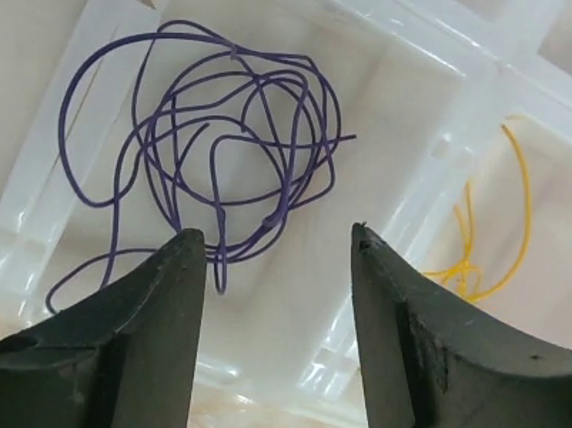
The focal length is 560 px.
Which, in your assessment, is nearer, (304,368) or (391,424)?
(391,424)

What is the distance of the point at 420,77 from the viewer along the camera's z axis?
7.58 inches

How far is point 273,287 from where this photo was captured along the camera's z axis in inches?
10.55

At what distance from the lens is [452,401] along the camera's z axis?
64 mm

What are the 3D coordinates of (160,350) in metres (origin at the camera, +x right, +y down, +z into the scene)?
(-0.021, 0.023, 0.096)

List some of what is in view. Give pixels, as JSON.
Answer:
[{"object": "yellow cable", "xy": [528, 206]}, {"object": "loose purple cable", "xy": [223, 141]}]

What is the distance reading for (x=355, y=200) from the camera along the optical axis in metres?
0.209

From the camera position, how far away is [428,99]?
0.192m

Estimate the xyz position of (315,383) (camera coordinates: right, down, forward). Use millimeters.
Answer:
(12, 66, 224)

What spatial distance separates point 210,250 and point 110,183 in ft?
0.186

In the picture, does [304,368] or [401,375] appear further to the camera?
[304,368]

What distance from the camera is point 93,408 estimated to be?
6.4cm

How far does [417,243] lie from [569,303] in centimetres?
10.4

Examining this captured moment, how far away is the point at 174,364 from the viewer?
0.359 ft

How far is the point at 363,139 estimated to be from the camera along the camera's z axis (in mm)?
231

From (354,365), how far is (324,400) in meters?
0.019

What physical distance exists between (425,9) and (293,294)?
12.6 centimetres

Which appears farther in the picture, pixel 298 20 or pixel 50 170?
pixel 298 20
